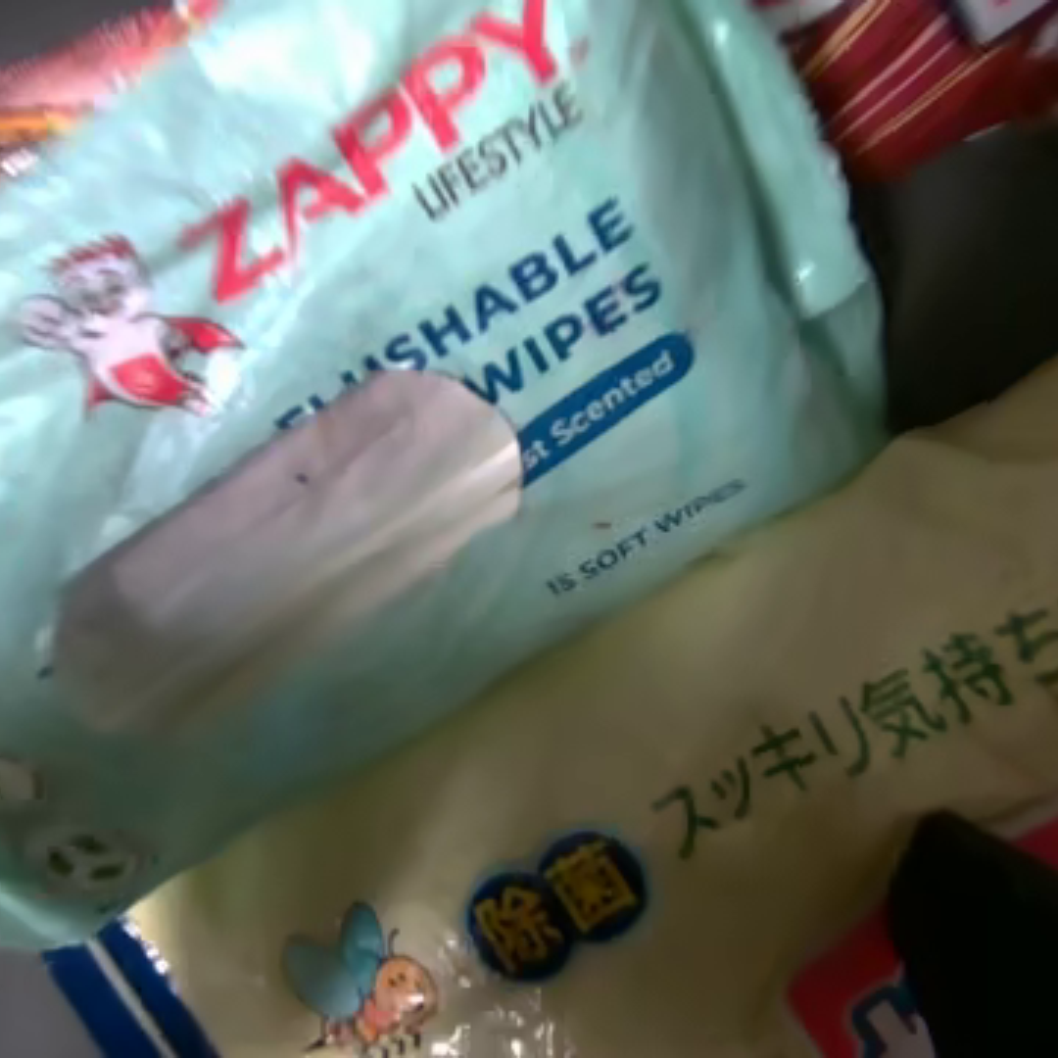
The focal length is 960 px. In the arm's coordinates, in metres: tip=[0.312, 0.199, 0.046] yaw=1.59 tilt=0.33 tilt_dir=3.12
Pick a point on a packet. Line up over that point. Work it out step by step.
Packet: at (74, 539)
Where the gripper would land: (419, 857)
Gap right in the picture ~ -0.032 m
Gap up in the picture ~ 0.033 m
Picture right, in the arm's axes = (cos(yaw), sin(yaw)) = (cos(1.59), sin(1.59)) = (-0.019, 1.000)
Picture up, in the arm's axes = (-sin(yaw), cos(yaw)) = (-1.000, -0.019)
Move = gap right * picture right + gap up * picture up = -0.032 * (-0.019, 1.000) + 0.033 * (-1.000, -0.019) = (-0.032, -0.033) m
Goal = tip + move = (0.312, 0.199) + (-0.032, -0.033) = (0.280, 0.166) m
Distance to move = sqrt((-0.032)**2 + (-0.033)**2) = 0.046 m
Already lined up (within 0.02 m)? 0.046 >= 0.02, so no
